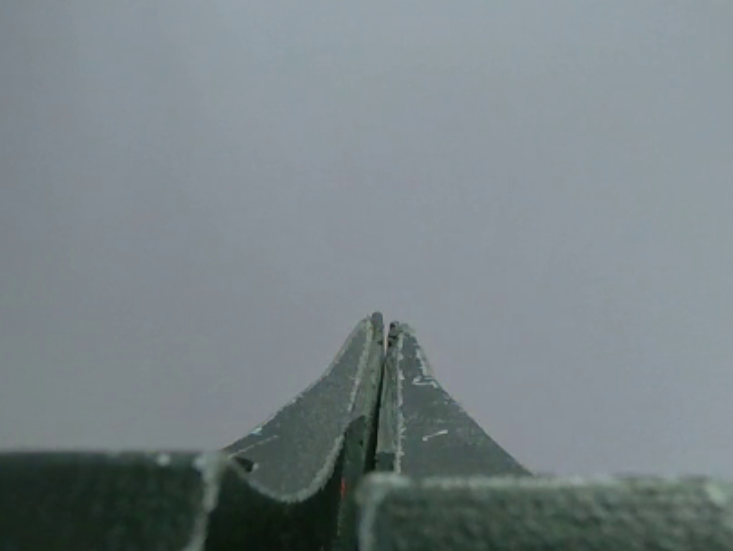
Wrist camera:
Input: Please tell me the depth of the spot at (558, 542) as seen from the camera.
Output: around 3.1 centimeters
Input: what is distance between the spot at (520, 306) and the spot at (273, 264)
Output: around 31.2 centimeters
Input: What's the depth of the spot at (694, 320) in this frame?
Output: around 94.0 centimeters
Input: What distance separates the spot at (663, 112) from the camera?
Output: around 85.5 centimeters
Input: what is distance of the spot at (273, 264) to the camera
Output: around 80.9 centimeters
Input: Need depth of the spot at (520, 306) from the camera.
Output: around 88.3 centimeters
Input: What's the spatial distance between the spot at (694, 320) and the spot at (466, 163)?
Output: around 40.1 centimeters
